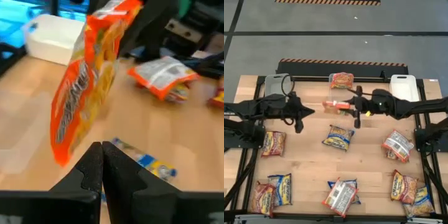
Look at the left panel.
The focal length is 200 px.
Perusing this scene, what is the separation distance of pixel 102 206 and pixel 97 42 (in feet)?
0.858

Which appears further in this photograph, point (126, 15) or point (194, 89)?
point (194, 89)

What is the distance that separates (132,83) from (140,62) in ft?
0.392

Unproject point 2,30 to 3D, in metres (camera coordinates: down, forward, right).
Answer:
(-1.077, 2.455, -1.427)

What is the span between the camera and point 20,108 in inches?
16.54

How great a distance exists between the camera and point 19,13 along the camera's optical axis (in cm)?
288.2

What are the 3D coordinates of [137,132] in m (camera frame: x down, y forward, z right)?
(0.043, 0.440, 0.051)

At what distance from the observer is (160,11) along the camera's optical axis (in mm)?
213

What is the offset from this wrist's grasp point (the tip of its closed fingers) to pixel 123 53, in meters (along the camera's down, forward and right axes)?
(-0.080, 0.099, 0.018)

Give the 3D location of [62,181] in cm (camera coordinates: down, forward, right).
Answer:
(2.2, 6.2, -1.6)

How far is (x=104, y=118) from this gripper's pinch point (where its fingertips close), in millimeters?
341

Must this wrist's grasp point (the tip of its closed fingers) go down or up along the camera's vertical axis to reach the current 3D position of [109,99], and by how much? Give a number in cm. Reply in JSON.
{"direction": "up", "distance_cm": 5.1}

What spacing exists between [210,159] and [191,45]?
257 mm

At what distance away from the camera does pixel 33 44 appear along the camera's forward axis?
1.774 ft

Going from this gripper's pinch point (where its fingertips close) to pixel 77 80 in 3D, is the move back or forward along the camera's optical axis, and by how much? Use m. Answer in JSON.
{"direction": "forward", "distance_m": 0.025}

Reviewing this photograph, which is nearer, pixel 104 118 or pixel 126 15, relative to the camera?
pixel 126 15

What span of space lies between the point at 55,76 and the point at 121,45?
36.9cm

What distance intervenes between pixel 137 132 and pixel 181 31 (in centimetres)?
23.6

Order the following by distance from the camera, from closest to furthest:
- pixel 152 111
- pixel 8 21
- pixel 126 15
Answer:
pixel 126 15 → pixel 152 111 → pixel 8 21

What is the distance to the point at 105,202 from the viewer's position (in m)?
0.316

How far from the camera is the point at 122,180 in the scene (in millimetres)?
67

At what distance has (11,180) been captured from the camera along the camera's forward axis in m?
0.307

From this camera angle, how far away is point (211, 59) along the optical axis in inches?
24.76

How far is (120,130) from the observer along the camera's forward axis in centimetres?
43.3

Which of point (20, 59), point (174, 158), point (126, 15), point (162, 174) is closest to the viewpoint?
point (126, 15)

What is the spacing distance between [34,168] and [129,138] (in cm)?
19.7

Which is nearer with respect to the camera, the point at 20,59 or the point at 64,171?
the point at 64,171
